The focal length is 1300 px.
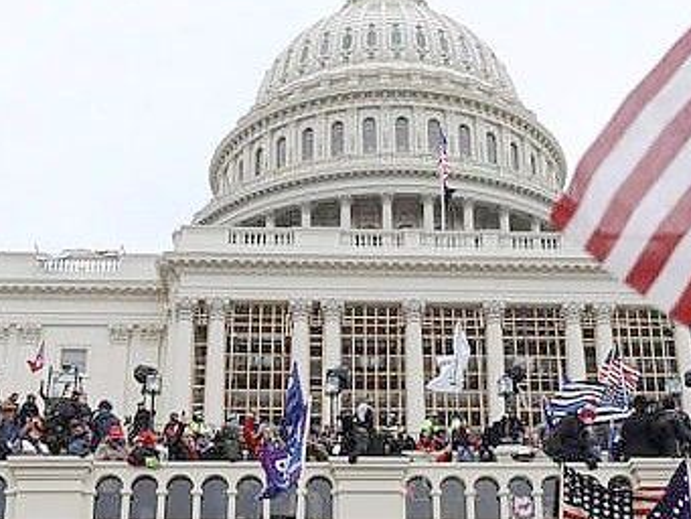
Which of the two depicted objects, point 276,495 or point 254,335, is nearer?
point 276,495

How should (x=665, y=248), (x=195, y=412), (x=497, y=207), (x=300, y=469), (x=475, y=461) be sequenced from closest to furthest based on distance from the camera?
(x=665, y=248) < (x=300, y=469) < (x=475, y=461) < (x=195, y=412) < (x=497, y=207)

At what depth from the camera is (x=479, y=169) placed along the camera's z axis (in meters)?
79.3

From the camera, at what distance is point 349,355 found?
2238 inches

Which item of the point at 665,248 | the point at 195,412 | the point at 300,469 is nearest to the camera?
the point at 665,248

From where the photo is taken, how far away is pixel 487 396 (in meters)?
56.1

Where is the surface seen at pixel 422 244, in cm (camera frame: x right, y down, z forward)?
(350, -68, 5905)

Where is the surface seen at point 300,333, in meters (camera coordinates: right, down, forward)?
(-1.91, 3.19, 56.28)

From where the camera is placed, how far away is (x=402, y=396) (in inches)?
2209

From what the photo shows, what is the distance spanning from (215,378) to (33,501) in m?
38.5

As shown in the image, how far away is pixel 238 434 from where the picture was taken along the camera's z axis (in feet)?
64.1

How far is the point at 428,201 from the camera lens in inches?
3033

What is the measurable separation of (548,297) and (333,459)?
4109 cm

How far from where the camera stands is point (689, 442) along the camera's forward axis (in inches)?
693

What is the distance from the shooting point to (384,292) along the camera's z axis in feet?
190

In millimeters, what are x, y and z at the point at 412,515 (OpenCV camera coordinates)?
(899, 3440, 17463)

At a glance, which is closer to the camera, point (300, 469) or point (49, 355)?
point (300, 469)

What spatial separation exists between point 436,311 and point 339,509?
40878 mm

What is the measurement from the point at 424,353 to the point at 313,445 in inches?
1492

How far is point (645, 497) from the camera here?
1547 centimetres

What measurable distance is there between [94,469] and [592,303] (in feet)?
140

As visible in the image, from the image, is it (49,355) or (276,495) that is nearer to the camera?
(276,495)

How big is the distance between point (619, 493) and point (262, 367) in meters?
42.0
